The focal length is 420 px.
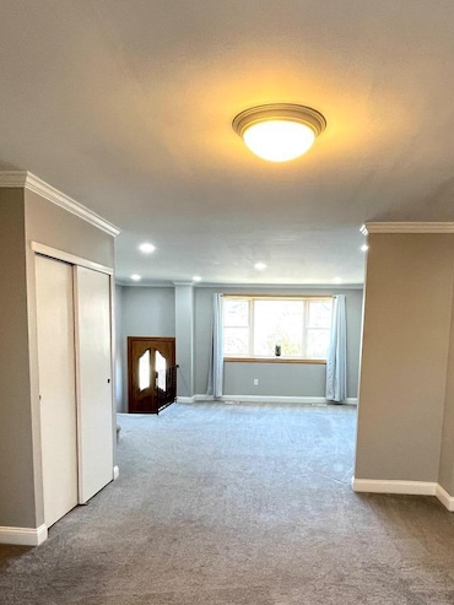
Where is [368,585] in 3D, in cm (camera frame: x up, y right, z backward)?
(-167, 84, -218)

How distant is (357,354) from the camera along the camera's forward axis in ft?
26.6

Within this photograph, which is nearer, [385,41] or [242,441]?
[385,41]

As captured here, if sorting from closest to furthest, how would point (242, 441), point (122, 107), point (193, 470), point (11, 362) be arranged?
point (122, 107), point (11, 362), point (193, 470), point (242, 441)

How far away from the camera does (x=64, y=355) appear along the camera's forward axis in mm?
3337

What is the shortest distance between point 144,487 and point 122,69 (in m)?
3.32

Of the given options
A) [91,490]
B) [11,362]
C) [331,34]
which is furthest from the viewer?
[91,490]

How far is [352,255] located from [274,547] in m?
3.73

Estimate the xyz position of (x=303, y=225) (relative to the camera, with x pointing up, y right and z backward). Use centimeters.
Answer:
(65, 71, -399)

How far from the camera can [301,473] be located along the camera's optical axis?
4.13 metres

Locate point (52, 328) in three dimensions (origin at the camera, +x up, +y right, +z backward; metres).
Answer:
(-0.22, -1.24, -3.19)

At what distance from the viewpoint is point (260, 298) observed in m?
8.70

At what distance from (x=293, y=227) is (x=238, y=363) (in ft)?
16.0

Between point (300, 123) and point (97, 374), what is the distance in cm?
274

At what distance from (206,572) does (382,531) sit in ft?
4.52

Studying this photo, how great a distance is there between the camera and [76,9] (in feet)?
4.86

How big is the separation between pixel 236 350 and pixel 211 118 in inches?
270

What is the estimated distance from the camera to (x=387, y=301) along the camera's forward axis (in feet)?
12.3

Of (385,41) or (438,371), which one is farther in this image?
(438,371)

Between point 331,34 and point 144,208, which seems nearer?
point 331,34

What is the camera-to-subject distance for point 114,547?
2698mm

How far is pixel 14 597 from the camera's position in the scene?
2.18m

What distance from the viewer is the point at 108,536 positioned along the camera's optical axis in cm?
286
